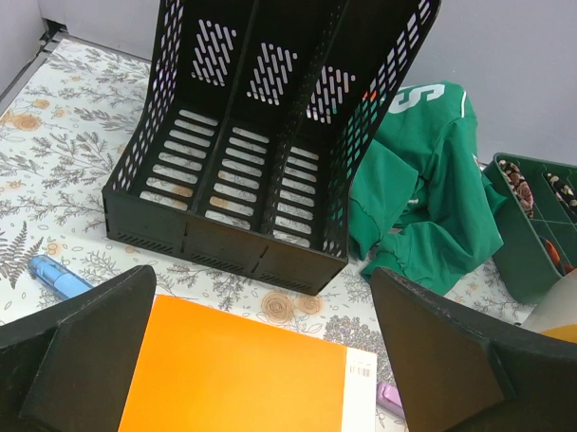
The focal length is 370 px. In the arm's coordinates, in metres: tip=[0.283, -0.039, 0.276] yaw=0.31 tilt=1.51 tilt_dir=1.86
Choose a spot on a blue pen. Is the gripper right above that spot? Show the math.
Blue pen: at (61, 279)
Going straight down, the gripper lands at: (181, 400)
Offset right in the image: about -0.133 m
Offset up in the image: about 0.099 m
Image right, in the arm's axes = (cos(yaw), sin(yaw)) = (cos(0.31), sin(0.31)) = (0.952, 0.305)
Image up, in the arm's axes = (-sin(yaw), cos(yaw)) = (-0.305, 0.952)
Move = offset right * image right + offset up * image up = -0.133 * (0.952, 0.305) + 0.099 * (-0.305, 0.952) = (-0.157, 0.054) m
New position = tip + move = (0.283, -0.039) + (-0.157, 0.054) = (0.126, 0.015) m
Distance to move = sqrt((-0.157)^2 + 0.054^2) = 0.166 m
Lined up (within 0.02 m)? 0.166 >= 0.02, so no
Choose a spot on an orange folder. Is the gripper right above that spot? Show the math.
Orange folder: at (226, 384)
Going straight down, the gripper lands at: (181, 400)
Offset right in the image: about 0.040 m
Offset up in the image: about 0.018 m
Image right, in the arm's axes = (cos(yaw), sin(yaw)) = (cos(0.31), sin(0.31)) = (0.952, 0.305)
Image up, in the arm's axes = (-sin(yaw), cos(yaw)) = (-0.305, 0.952)
Move = offset right * image right + offset up * image up = 0.040 * (0.952, 0.305) + 0.018 * (-0.305, 0.952) = (0.033, 0.029) m
New position = tip + move = (0.283, -0.039) + (0.033, 0.029) = (0.316, -0.010) m
Distance to move = sqrt(0.033^2 + 0.029^2) = 0.044 m
Lined up (within 0.02 m)? 0.044 >= 0.02, so no
